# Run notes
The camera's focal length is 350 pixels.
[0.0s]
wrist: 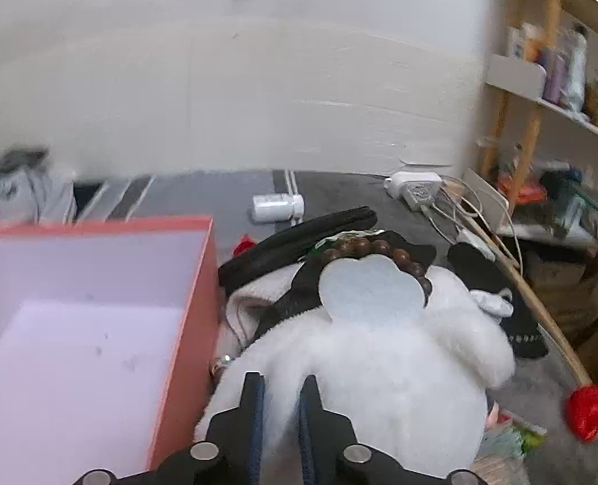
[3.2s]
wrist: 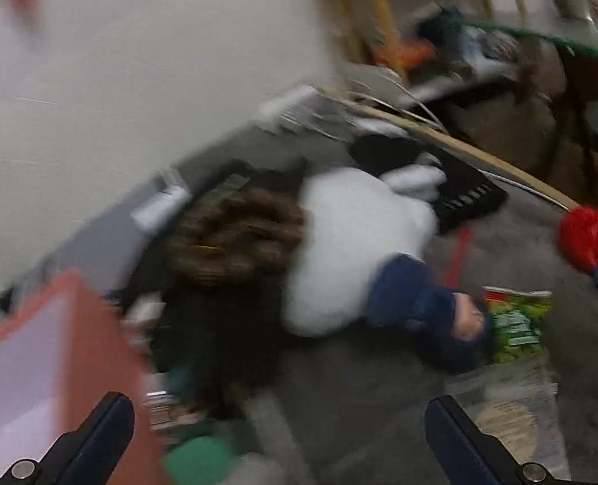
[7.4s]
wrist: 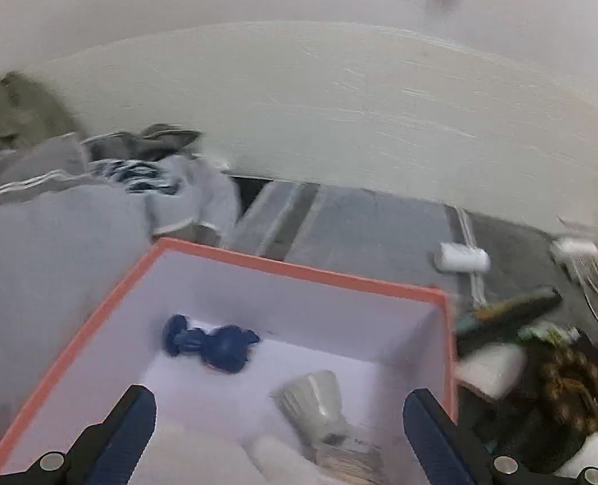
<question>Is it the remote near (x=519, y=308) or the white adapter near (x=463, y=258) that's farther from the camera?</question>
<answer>The white adapter</answer>
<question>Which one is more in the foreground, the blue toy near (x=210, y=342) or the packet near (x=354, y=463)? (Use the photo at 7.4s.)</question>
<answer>The packet</answer>
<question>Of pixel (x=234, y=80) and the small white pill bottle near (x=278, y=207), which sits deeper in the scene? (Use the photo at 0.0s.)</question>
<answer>Pixel (x=234, y=80)</answer>
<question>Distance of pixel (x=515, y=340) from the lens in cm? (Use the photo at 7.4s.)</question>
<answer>About 31.9 centimeters</answer>
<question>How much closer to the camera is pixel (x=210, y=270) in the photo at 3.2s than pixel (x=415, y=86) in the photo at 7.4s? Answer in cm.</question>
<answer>35.1 centimeters</answer>
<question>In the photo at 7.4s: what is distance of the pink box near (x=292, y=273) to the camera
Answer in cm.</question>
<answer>About 32.8 centimeters</answer>
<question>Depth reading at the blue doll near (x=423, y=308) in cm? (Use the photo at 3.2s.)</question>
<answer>About 22.3 centimeters</answer>
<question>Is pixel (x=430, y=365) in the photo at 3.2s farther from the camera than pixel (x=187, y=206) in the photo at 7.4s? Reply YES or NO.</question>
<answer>NO</answer>
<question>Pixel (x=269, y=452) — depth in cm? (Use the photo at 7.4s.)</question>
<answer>About 25.3 centimeters</answer>
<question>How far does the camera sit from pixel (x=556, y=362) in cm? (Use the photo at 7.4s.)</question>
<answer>About 25.1 centimeters</answer>
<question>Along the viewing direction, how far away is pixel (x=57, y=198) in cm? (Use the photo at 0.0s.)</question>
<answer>About 48.2 centimeters</answer>
